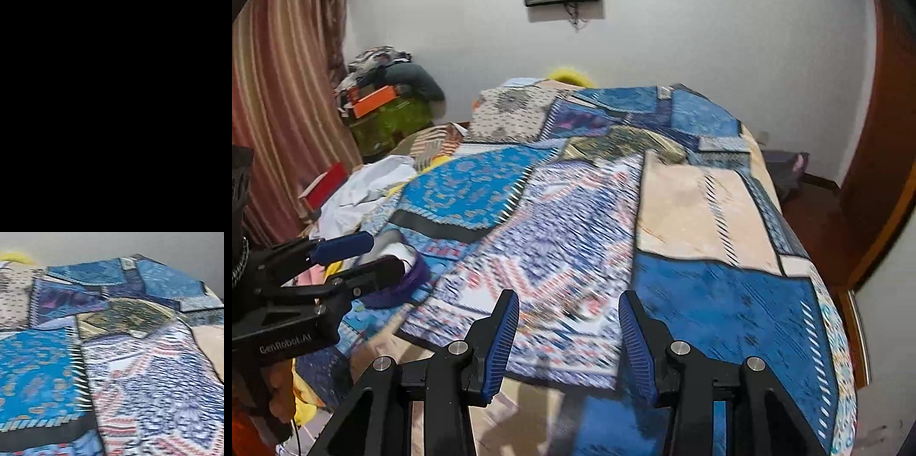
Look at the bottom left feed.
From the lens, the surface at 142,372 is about 308 millimeters away.
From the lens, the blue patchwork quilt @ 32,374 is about 319 millimeters away.
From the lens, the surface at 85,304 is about 708 millimeters away.
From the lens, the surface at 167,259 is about 1639 millimeters away.
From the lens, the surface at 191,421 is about 219 millimeters away.
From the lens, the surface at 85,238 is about 1433 millimeters away.
